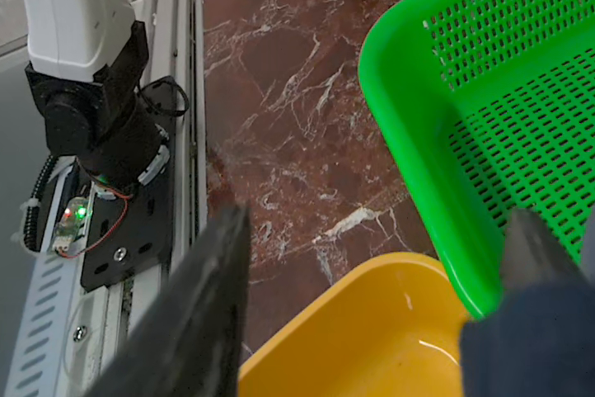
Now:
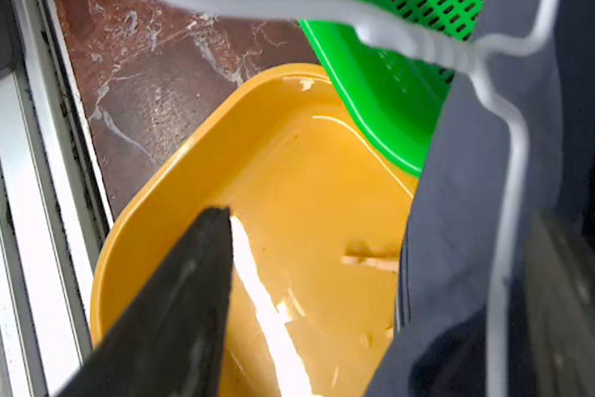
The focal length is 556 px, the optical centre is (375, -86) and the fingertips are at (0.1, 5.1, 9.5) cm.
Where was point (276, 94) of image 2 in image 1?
[385, 300]
